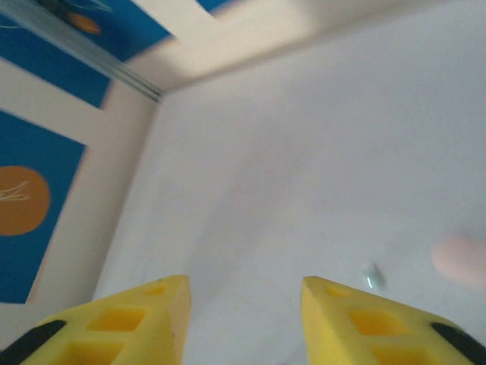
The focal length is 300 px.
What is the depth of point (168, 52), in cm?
73.2
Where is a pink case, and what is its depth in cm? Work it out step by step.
Pixel: (459, 259)
Edges: (458, 237), (458, 281)
Apparent span = 281 − 237 = 44 px
Actual span ≈ 4.4 cm
Depth = focal length × actual span / apparent span = 300 × 4.4 / 44 = 30.0 cm
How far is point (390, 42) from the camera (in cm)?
43.6
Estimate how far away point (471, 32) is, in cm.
36.6
